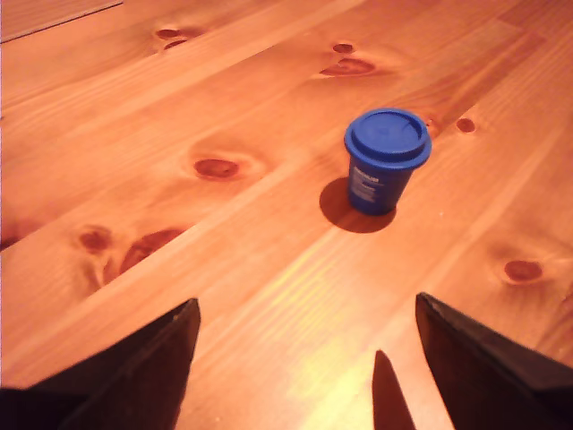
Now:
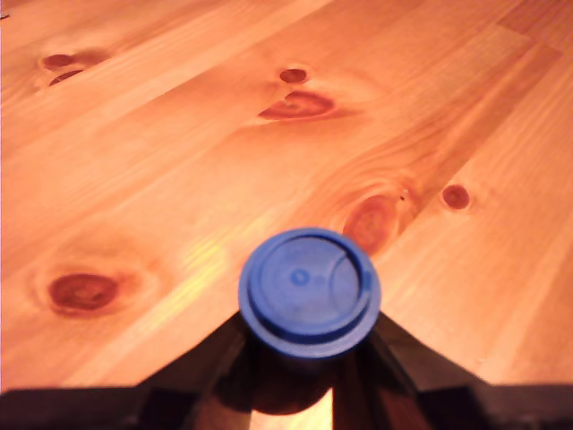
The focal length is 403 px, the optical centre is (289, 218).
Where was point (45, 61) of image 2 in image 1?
[157, 33]
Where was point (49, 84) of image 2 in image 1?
[164, 48]
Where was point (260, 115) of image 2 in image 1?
[321, 72]
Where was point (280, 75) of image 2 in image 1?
[333, 48]
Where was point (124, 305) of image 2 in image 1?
[244, 176]
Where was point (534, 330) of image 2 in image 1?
[518, 198]
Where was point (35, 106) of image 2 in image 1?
[157, 61]
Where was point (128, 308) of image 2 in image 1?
[247, 177]
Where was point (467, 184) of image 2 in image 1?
[474, 118]
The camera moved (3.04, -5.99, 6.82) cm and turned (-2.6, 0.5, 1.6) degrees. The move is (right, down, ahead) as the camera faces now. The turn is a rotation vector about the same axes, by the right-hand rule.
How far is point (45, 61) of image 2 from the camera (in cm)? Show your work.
Match in image 1: (157, 33)
Lens distortion: small
With the camera's turn undone = (157, 33) rotated by (2.6, -0.5, -1.6) degrees = (145, 14)
Parallax in x = 145 - 45 = 100 px
Pixels from centre = 145 - 289 = -144 px
Depth = (focal length * move right - pixels from centre * move ahead) / parallax = (403 * 3.04 - (-144) * 6.82) / 100 = (1225.12 - (-982.08)) / 100 = 2207.2 / 100 = 22.1 cm
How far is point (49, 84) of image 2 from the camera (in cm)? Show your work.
Match in image 1: (164, 48)
Lens distortion: small
With the camera's turn undone = (164, 48) rotated by (2.6, -0.5, -1.6) degrees = (152, 29)
Parallax in x = 152 - 49 = 103 px
Pixels from centre = 152 - 289 = -137 px
Depth = (focal length * move right - pixels from centre * move ahead) / parallax = (403 * 3.04 - (-137) * 6.82) / 103 = (1225.12 - (-934.34)) / 103 = 2159.46 / 103 = 21.0 cm
